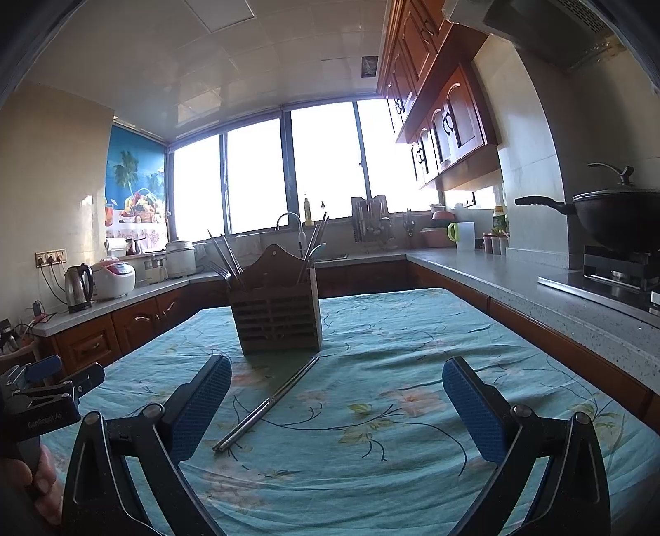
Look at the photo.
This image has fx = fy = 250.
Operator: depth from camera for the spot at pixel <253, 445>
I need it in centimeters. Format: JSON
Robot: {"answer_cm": 19.8}
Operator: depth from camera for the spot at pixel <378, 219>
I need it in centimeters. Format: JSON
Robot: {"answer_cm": 171.9}
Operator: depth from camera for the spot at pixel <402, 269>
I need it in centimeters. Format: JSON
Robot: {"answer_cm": 141.1}
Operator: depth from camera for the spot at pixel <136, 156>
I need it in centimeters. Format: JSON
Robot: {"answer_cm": 156.5}
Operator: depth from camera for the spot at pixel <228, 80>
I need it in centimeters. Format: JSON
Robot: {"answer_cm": 135.0}
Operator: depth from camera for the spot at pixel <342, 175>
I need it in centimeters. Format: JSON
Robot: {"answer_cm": 205.5}
